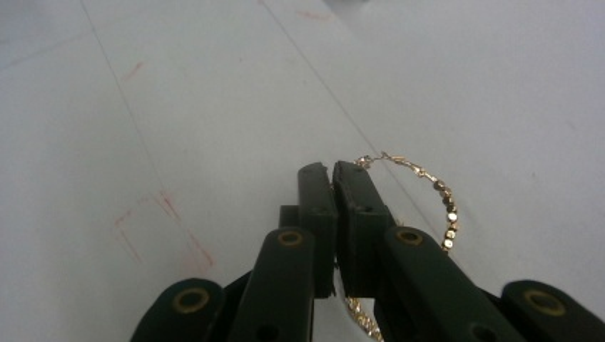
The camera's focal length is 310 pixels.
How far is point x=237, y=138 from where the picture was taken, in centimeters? 14.8 cm
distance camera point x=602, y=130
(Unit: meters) 0.146 m
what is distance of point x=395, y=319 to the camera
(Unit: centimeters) 6.4 cm
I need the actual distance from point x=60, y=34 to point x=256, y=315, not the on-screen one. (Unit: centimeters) 20.4 cm
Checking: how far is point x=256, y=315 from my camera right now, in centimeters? 5.0 cm
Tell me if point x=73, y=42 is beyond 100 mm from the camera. Yes
